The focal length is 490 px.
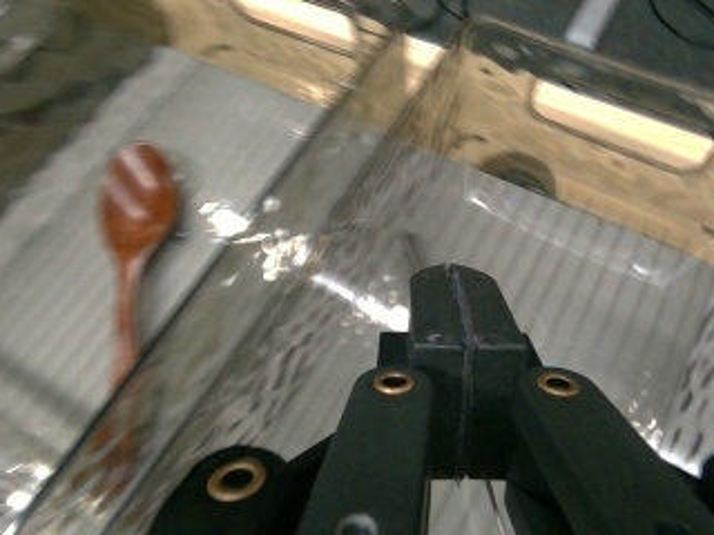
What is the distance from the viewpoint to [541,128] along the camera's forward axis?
23.5 cm

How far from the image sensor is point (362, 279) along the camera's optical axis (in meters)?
0.245

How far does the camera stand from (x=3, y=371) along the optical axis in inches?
9.92

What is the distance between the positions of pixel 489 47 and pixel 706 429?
180 mm

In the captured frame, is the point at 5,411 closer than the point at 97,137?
Yes

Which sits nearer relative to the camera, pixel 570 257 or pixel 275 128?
pixel 570 257

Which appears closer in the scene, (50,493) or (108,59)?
(50,493)

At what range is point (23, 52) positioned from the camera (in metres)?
0.341

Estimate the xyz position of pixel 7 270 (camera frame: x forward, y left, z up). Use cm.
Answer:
(27.6, 18.7, -0.2)

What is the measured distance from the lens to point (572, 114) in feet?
0.714

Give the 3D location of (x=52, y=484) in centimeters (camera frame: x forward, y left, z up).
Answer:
(14.9, 8.8, -6.4)

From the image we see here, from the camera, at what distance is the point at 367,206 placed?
229mm

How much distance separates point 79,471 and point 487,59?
8.94 inches

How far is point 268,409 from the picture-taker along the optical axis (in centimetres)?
22.2

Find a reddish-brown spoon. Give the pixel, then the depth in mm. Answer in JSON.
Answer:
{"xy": [132, 210], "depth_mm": 259}

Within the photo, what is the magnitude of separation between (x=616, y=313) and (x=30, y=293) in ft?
0.975

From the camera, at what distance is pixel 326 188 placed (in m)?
0.221
